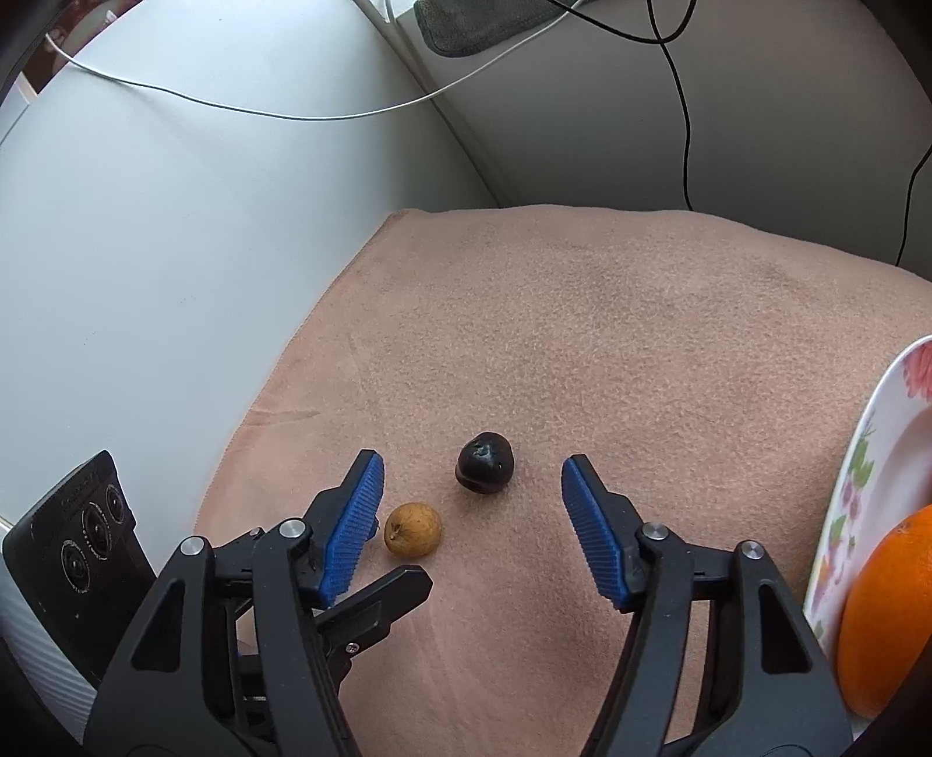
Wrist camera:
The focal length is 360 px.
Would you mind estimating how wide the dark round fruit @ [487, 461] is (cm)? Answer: 2.3 cm
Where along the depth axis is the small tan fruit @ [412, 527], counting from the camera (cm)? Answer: 14.2 cm
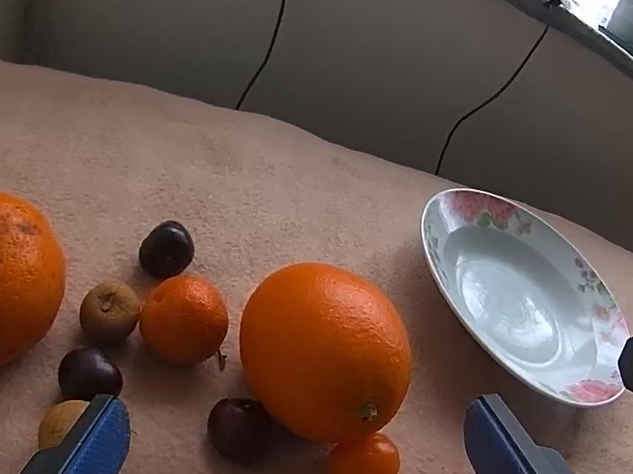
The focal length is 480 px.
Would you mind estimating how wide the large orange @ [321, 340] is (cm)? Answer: 6.1 cm
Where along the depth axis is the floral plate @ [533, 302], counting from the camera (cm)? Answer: 31.2 cm
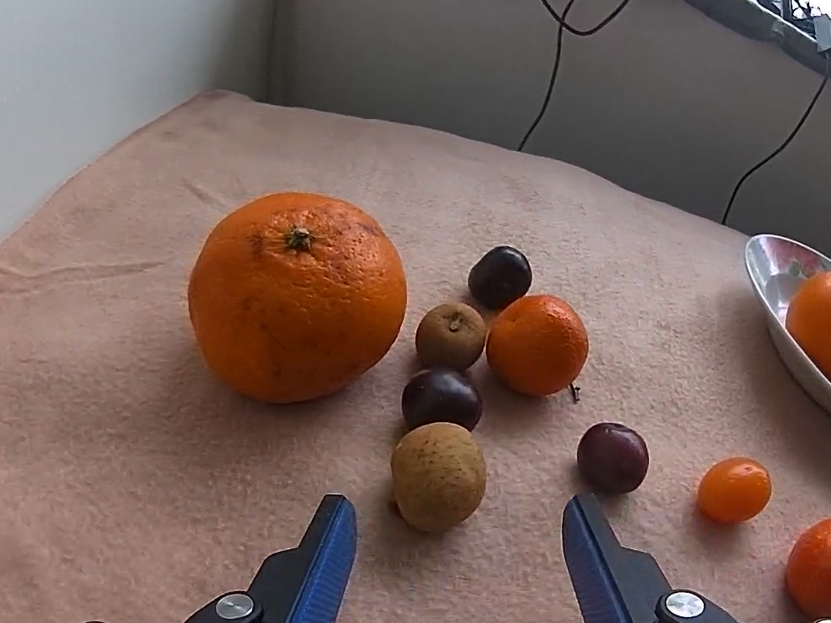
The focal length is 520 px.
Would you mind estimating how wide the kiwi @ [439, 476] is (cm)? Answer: 2.5 cm
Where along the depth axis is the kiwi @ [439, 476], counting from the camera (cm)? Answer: 13.1 cm
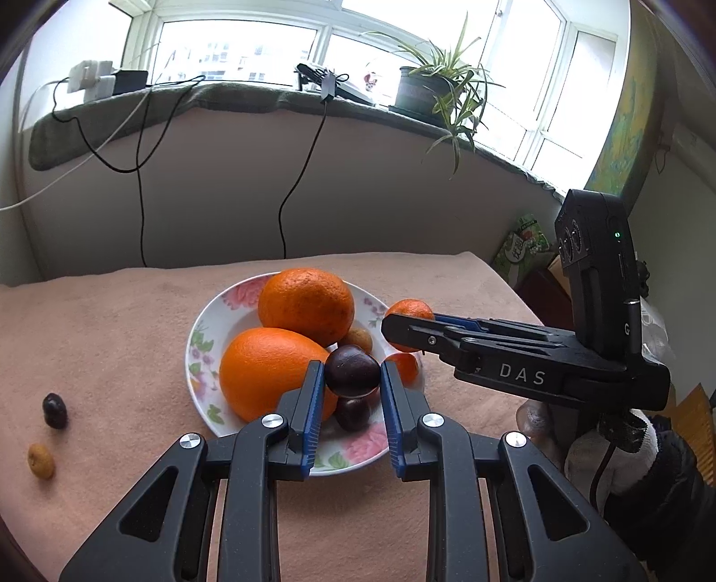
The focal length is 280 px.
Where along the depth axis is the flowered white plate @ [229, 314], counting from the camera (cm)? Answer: 21.0 cm
